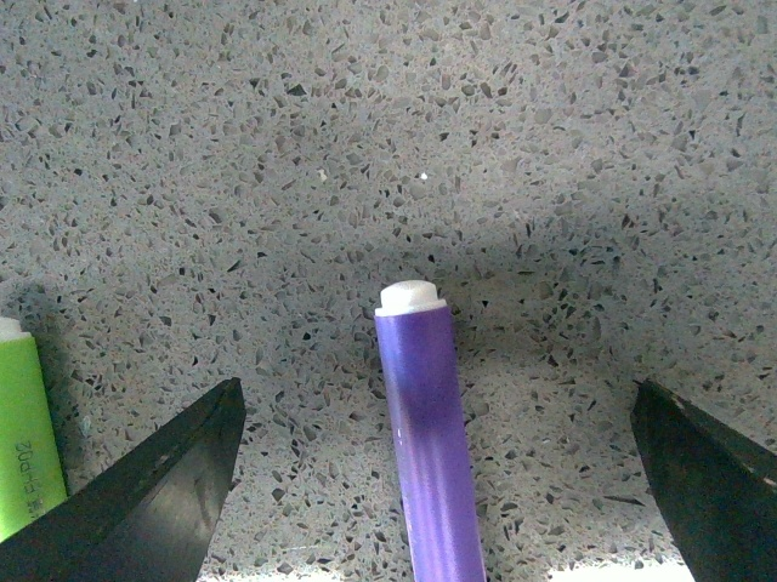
### The purple pen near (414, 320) within 3 centimeters of the fingers' ends?
yes

